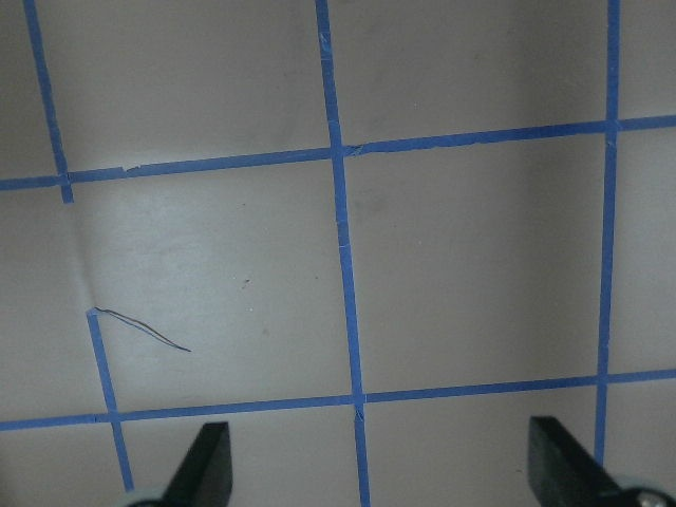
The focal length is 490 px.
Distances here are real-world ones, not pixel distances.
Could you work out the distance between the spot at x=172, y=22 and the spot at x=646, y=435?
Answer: It's about 59.2 cm.
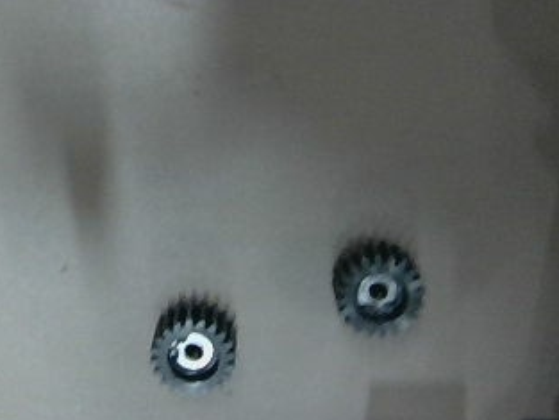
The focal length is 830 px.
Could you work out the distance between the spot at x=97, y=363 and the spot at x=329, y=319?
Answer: It's about 6.3 cm.
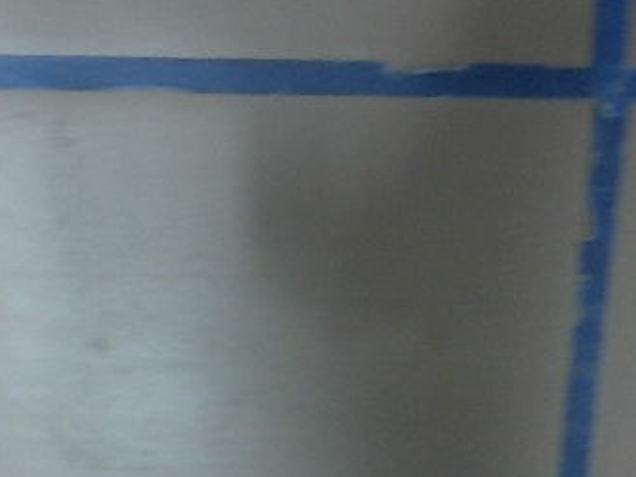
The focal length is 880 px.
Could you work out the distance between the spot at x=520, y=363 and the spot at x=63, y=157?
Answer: It's about 15.3 cm.
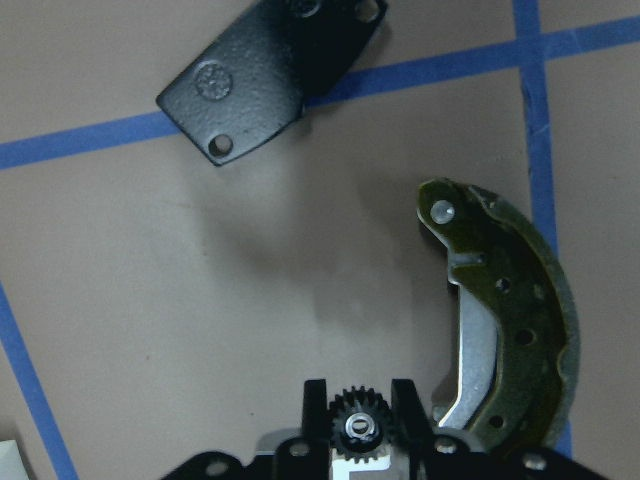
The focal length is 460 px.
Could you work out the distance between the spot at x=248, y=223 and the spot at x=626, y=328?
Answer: It's about 17.0 cm.
